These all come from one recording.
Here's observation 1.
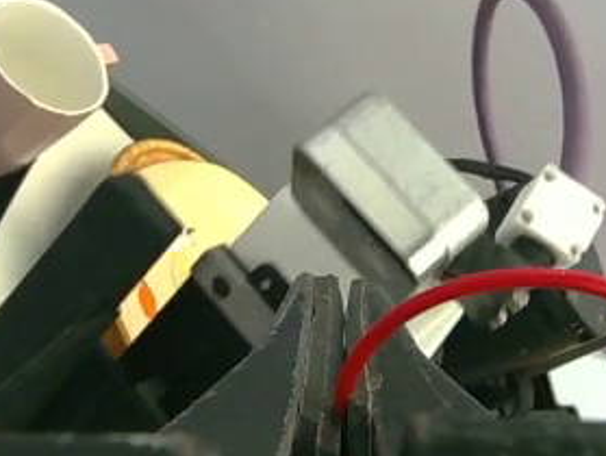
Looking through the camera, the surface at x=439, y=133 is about 71.0cm away.
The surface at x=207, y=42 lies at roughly 70.9cm from the camera.
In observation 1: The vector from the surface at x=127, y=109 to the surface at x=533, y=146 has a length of 32.7cm.
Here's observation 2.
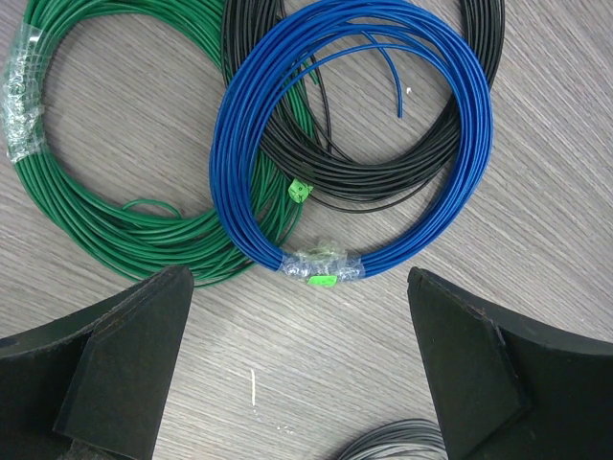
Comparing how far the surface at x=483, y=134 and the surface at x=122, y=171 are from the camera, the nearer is the surface at x=122, y=171.
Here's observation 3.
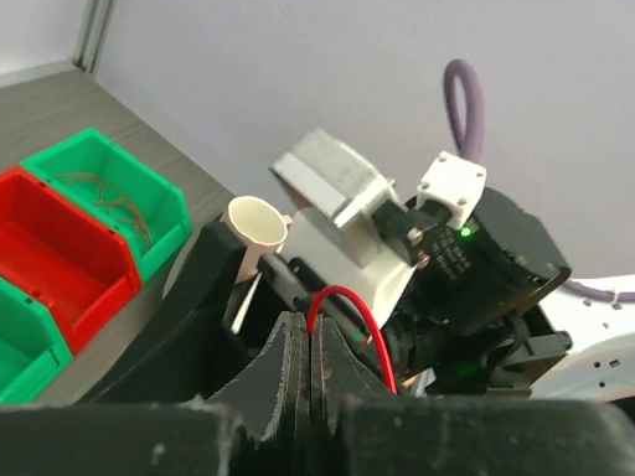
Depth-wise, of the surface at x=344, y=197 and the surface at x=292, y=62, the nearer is the surface at x=344, y=197.
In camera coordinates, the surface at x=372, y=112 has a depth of 72.3cm.
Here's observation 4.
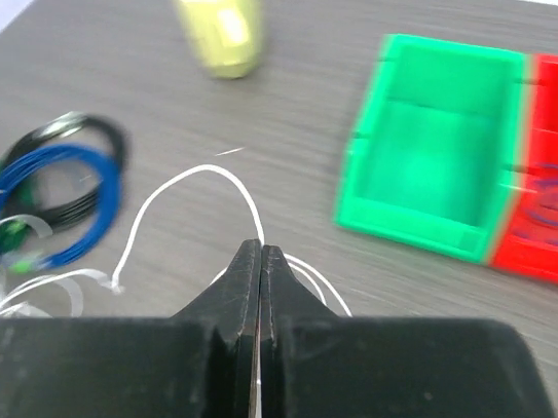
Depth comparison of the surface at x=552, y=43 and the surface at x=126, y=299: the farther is the surface at x=552, y=43.
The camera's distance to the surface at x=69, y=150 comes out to 42.3cm.
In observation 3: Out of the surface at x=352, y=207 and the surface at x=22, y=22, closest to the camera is the surface at x=352, y=207.
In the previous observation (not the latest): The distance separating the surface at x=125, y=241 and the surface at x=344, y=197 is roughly 43.5cm.
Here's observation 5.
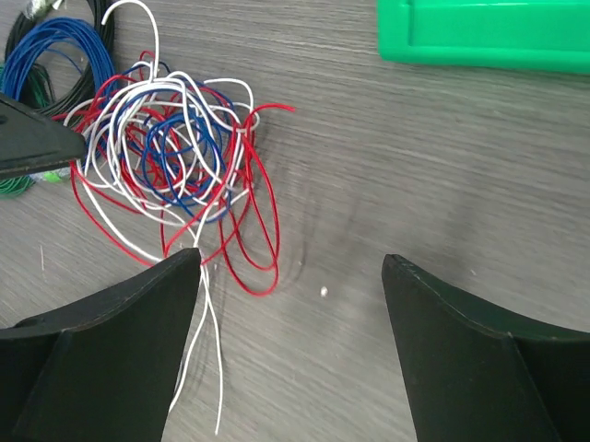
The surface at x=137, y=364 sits 9.4cm from the camera.
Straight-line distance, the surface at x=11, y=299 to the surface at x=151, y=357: 34.4cm.
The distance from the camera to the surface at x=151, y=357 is 10.2cm.
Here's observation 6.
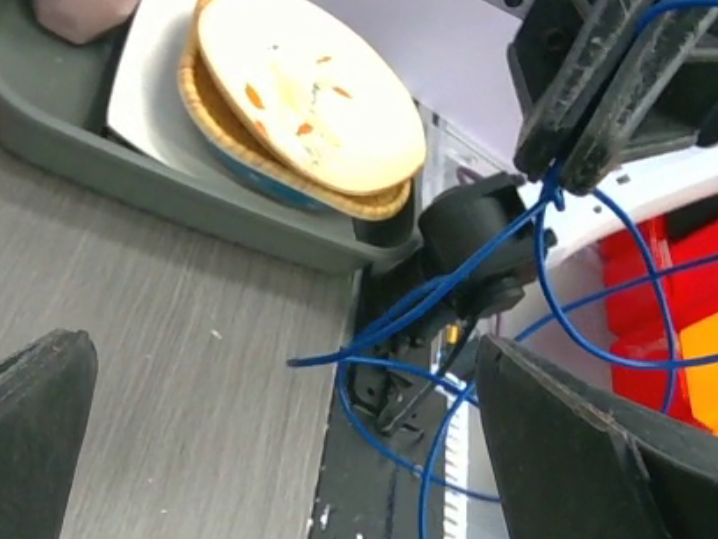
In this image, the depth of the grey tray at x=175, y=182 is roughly 42.2cm.
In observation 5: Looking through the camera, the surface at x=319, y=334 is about 21.4cm away.
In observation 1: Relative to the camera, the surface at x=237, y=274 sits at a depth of 22.9cm.
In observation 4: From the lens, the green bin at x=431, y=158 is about 39.4cm away.
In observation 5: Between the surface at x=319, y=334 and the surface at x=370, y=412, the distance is 5.0cm.
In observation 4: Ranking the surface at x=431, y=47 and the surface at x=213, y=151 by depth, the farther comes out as the surface at x=213, y=151.
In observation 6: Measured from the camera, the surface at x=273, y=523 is 41.4cm away.
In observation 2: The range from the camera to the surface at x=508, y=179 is 22.8cm.
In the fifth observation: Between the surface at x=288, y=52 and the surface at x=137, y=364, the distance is 20.7cm.
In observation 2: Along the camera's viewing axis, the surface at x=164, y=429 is 20.9cm out.
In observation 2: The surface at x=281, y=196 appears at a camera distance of 18.8cm.
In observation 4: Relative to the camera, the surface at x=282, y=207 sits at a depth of 38.6cm.
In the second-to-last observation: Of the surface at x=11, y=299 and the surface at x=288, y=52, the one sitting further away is the surface at x=11, y=299.
